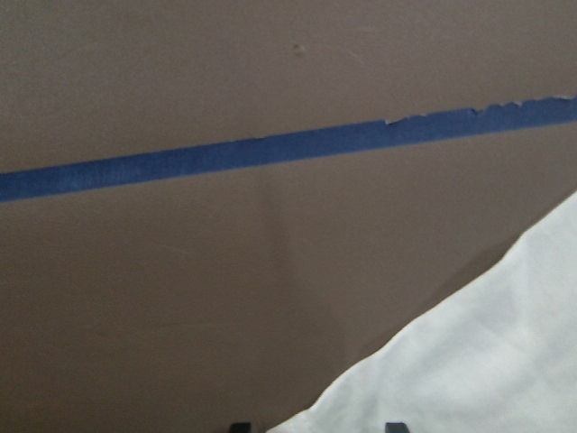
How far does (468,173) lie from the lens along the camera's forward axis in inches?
5.97

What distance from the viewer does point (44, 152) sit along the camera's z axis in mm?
148

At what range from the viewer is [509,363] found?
0.156 m

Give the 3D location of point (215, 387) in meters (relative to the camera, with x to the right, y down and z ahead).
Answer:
(-0.028, 0.063, 0.156)

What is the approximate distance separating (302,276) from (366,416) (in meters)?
0.058

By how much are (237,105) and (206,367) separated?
0.096 metres

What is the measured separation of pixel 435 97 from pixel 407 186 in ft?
0.107

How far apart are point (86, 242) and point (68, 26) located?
0.075m

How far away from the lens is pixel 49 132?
14.8cm

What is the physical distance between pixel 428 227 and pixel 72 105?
13.4 cm

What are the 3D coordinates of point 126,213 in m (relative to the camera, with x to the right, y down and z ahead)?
(-0.058, -0.002, 0.151)

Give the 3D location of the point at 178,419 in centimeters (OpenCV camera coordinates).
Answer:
(-4.2, 7.5, 15.7)

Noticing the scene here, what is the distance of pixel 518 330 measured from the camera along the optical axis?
155 mm

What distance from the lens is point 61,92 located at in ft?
0.481

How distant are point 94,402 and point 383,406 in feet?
0.354

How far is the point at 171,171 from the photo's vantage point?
15.0cm

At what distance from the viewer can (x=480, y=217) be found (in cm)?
15.3

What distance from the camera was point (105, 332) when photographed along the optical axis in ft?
0.505
